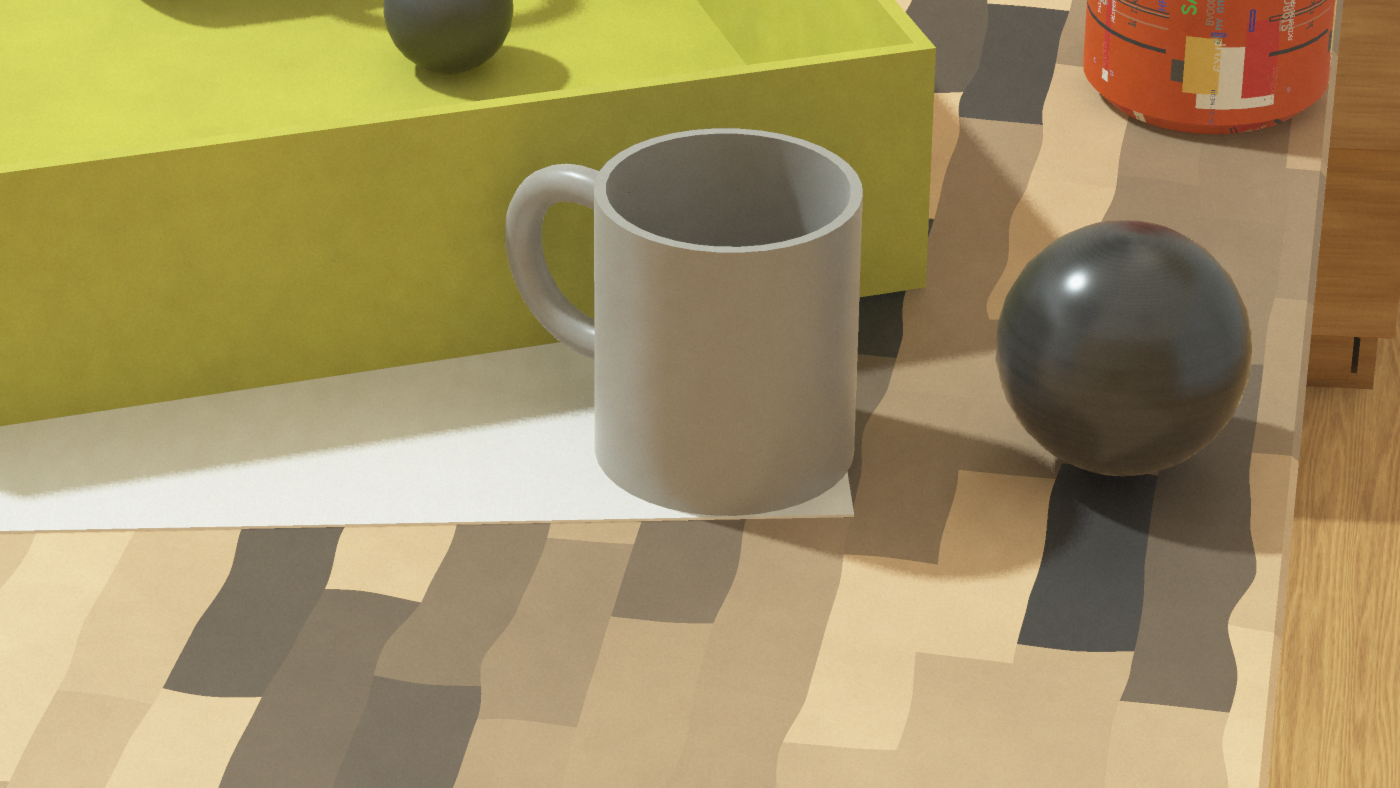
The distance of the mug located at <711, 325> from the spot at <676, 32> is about 28.9 centimeters.
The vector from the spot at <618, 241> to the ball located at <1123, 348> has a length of 13.1 centimeters.
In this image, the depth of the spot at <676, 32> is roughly 133.9 centimeters.
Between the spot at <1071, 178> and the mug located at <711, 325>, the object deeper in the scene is the spot at <1071, 178>.
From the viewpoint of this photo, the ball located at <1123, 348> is 107.4 centimeters away.
